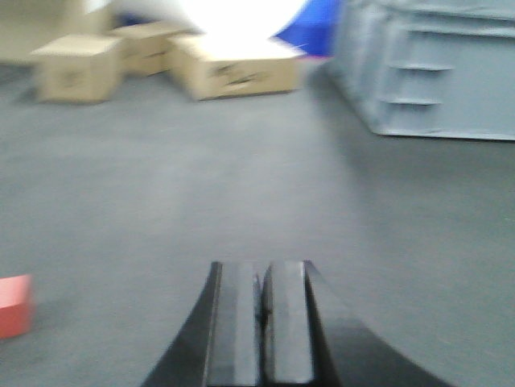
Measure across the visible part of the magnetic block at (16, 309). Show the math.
Physical size: about 4.7 cm
Edge pixels: (16, 276), (16, 335)
Size in the image = 335 - 276 = 59 px
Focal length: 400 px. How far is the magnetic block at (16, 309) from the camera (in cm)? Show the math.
Depth = focal length * physical size / size in the image = 400 * 4.7 / 59 = 31.9 cm
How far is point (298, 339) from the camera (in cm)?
7.9
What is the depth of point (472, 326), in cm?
36.6
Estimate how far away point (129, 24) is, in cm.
115.5
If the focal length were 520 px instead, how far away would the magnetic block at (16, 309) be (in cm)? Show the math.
Depth = focal length * physical size / size in the image = 520 * 4.7 / 59 = 41.4 cm
